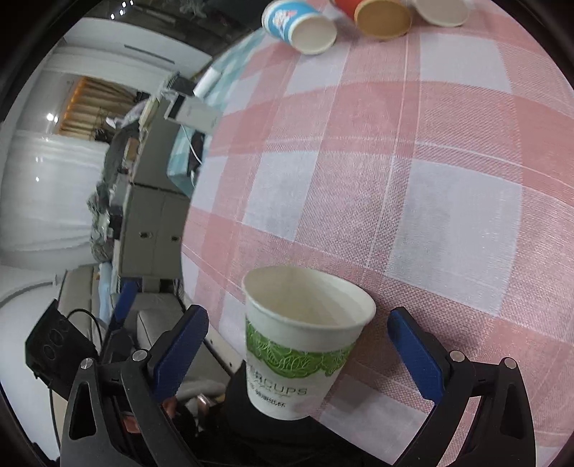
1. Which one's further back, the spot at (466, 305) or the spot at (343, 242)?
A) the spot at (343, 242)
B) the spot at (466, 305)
A) the spot at (343, 242)
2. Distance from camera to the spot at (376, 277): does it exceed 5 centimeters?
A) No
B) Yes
B) Yes
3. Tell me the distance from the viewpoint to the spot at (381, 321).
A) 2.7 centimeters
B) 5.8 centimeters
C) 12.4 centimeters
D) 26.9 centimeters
C) 12.4 centimeters
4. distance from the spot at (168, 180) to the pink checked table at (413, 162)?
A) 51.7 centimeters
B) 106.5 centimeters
B) 106.5 centimeters
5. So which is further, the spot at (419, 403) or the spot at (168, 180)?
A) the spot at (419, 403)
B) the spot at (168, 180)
B) the spot at (168, 180)
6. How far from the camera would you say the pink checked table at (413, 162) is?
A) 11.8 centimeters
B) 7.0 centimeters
A) 11.8 centimeters
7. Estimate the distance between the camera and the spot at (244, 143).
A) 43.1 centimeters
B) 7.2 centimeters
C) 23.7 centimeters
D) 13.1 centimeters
C) 23.7 centimeters
